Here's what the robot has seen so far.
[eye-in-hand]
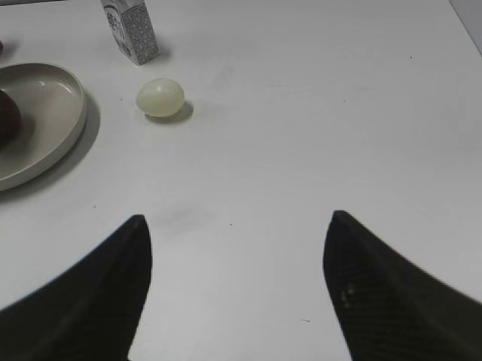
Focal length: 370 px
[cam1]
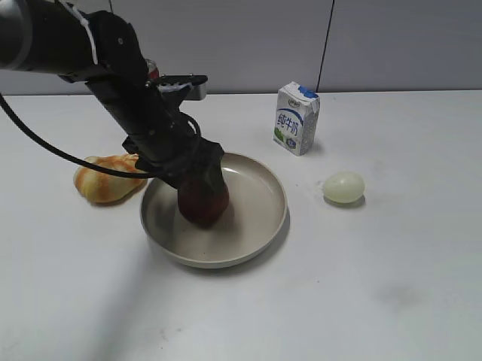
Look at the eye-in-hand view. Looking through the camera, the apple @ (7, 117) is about 41.5 centimeters away.
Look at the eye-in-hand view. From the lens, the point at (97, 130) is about 44.1 centimeters away.
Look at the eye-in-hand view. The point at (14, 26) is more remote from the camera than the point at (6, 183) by 22.1 centimeters.
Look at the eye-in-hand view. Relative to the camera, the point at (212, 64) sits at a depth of 48.6 centimeters.
